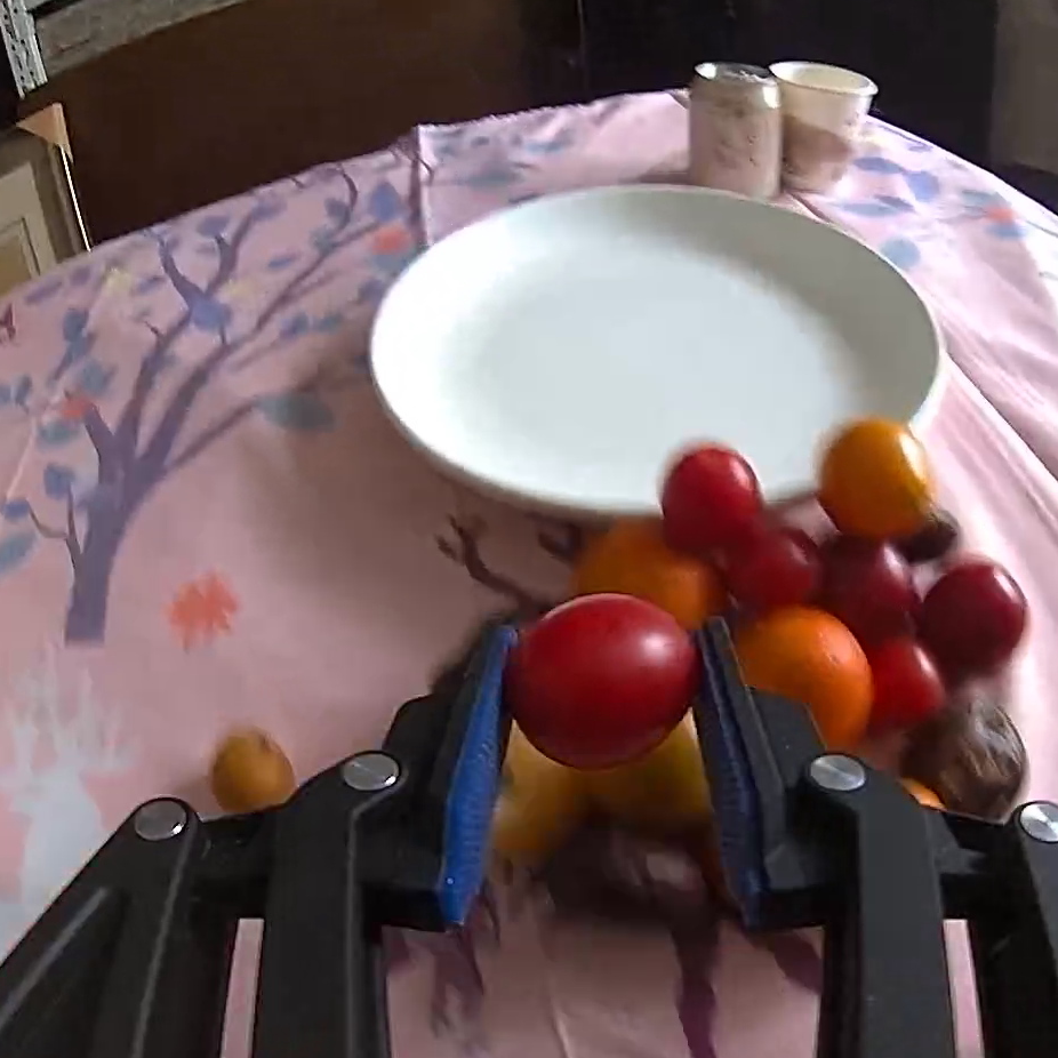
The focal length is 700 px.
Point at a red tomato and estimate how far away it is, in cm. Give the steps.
Position in the image: (602, 679)
Opposite edges: (510, 692), (698, 673)
Span in the image = √((698 − 510)² + (692 − 673)²) = 189 px
Real span ≈ 3.0 cm
Depth = focal length × real span ÷ span in the image = 700 × 3.0 ÷ 189 = 11.1 cm
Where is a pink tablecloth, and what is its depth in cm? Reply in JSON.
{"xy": [154, 539], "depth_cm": 25.9}
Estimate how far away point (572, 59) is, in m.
1.046
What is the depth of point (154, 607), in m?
0.236
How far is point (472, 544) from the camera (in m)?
0.255
